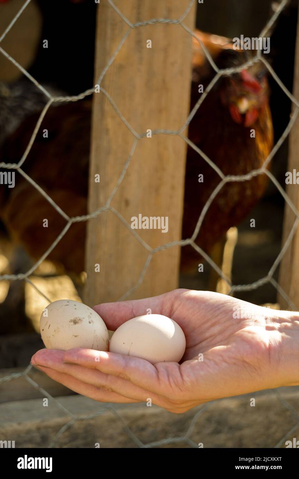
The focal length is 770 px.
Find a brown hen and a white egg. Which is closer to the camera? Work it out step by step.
Brown hen: pixel (225, 143), depth ≈ 92.1 cm
White egg: pixel (149, 339), depth ≈ 56.3 cm
Comparison: 56.3 < 92.1
Answer: white egg
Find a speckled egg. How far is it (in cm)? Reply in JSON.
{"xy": [73, 326], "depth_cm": 56.8}
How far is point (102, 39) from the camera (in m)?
0.65
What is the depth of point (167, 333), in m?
0.57
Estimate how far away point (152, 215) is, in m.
0.68
